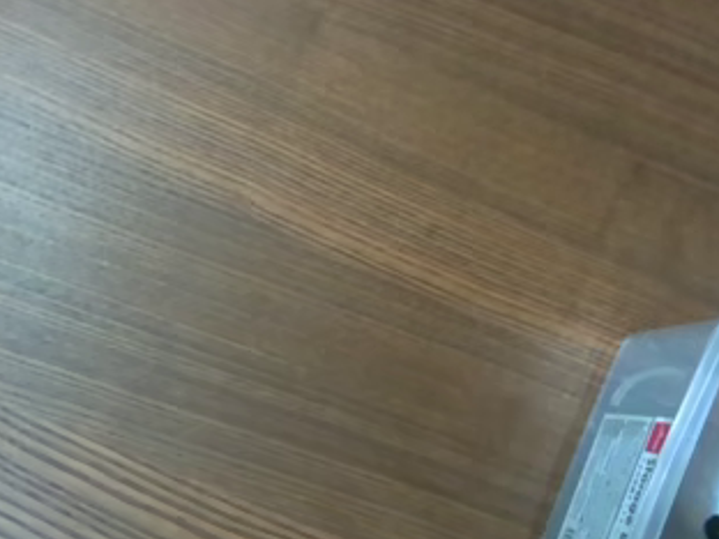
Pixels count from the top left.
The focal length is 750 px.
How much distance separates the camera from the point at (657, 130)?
approximately 0.371 metres

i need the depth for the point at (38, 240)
approximately 0.324 metres

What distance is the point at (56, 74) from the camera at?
approximately 0.334 metres

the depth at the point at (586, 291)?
approximately 0.356 metres

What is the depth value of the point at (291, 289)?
approximately 0.337 metres

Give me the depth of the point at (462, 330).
approximately 0.346 metres

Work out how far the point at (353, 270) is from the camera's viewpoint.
approximately 0.342 metres

